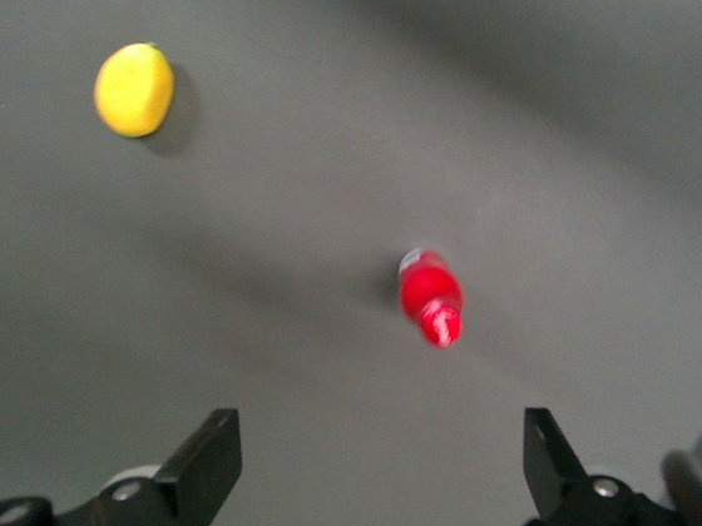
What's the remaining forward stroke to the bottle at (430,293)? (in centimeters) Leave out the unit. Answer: 19.4
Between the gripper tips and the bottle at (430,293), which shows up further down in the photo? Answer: the gripper tips
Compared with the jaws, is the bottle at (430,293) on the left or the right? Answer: right
